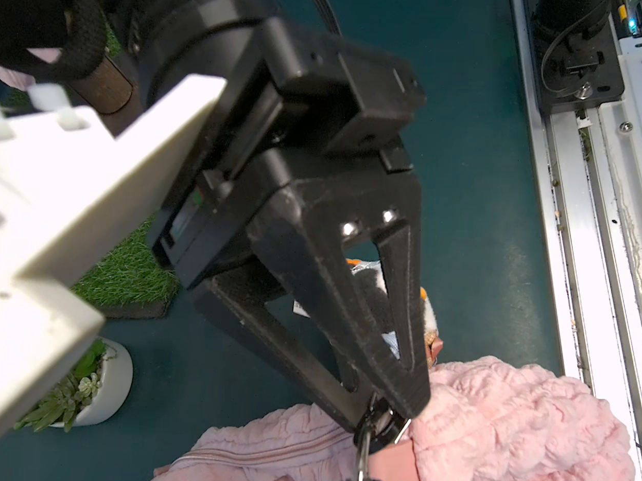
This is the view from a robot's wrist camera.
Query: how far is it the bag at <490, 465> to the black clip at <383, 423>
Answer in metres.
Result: 0.051 m
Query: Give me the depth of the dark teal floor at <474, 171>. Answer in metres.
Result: 0.321 m
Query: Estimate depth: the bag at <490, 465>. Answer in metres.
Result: 0.128 m
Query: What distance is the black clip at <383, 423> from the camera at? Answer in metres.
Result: 0.128 m
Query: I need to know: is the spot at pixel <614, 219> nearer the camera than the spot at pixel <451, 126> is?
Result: Yes
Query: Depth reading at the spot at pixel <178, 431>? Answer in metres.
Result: 0.311 m
